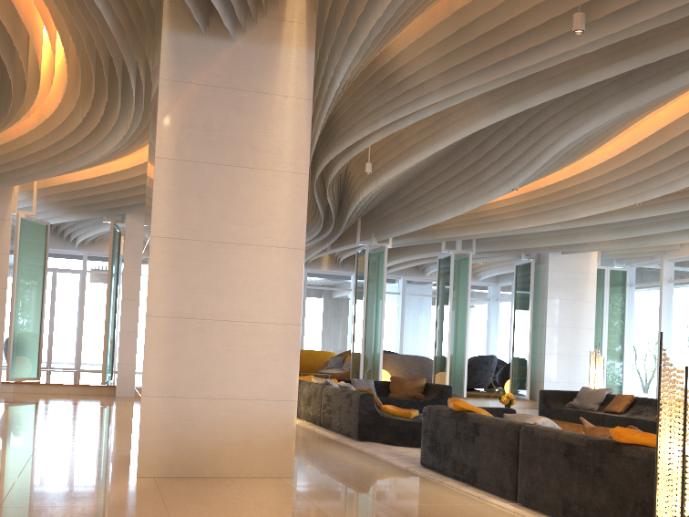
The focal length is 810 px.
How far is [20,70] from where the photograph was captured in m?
10.3

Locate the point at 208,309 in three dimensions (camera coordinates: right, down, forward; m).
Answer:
(-1.09, 0.41, 6.42)

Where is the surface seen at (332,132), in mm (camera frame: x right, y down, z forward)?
(-154, -1550, 10179)

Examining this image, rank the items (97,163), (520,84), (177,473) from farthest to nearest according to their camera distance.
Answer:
(97,163)
(520,84)
(177,473)

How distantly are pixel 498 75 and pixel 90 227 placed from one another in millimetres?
13444

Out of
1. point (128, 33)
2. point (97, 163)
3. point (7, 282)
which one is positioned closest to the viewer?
point (128, 33)

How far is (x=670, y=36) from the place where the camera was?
256 inches

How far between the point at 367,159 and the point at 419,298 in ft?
45.9

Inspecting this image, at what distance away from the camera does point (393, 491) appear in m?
6.03

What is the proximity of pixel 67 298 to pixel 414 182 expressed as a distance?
12478 mm

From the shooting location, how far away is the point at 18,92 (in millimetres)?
10329

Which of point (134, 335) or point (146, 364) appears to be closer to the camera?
point (146, 364)

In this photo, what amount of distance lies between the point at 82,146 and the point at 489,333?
17388 mm

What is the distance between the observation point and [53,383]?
50.1 feet

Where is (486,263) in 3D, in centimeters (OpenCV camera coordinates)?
(400, 14, 2290)

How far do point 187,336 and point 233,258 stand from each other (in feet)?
2.40

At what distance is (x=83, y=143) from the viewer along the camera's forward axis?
11124 mm

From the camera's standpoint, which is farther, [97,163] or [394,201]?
[394,201]

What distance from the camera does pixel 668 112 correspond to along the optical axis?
31.9 feet

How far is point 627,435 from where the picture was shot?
460cm

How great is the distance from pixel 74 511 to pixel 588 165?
371 inches

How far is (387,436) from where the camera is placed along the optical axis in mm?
9108

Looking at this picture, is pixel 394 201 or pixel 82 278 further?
pixel 82 278
